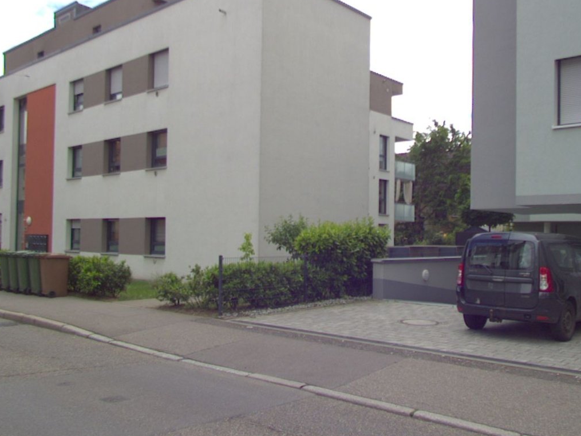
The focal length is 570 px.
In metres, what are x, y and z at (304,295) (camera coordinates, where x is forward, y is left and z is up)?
(13.17, -0.33, -1.75)

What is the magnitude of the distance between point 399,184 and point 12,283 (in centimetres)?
2680

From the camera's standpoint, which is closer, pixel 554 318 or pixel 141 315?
pixel 554 318

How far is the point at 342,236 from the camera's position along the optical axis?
13522mm

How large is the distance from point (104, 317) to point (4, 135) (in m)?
22.7

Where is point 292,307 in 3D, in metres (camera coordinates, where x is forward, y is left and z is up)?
(11.97, -0.06, -1.83)

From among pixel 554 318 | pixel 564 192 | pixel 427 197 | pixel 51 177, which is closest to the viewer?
pixel 554 318

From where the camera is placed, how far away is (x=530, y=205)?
1145cm

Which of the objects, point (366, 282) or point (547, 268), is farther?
point (366, 282)

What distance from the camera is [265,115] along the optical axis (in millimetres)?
16910

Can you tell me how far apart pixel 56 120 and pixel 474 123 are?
19519mm

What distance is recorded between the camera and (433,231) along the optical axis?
41091 millimetres

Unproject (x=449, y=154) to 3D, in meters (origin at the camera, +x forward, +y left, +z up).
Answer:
(44.52, -12.58, 4.81)

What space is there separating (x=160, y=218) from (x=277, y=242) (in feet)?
23.2

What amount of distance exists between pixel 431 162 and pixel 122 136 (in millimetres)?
28375

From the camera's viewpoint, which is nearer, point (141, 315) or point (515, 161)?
point (141, 315)

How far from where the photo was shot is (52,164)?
26.1m

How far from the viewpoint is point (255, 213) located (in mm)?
16797

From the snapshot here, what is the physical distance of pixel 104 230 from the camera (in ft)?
75.4

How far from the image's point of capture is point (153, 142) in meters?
21.0

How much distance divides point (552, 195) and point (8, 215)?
26.4 m

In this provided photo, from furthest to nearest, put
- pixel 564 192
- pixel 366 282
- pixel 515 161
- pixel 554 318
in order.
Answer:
pixel 366 282 → pixel 515 161 → pixel 564 192 → pixel 554 318

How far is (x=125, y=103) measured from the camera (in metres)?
21.9
